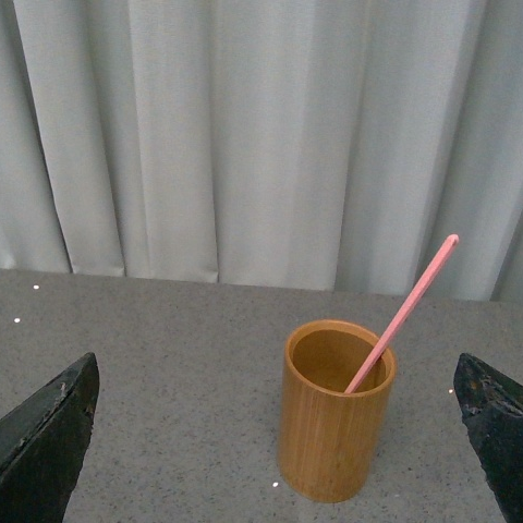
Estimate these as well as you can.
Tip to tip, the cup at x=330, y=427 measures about 14.8cm.
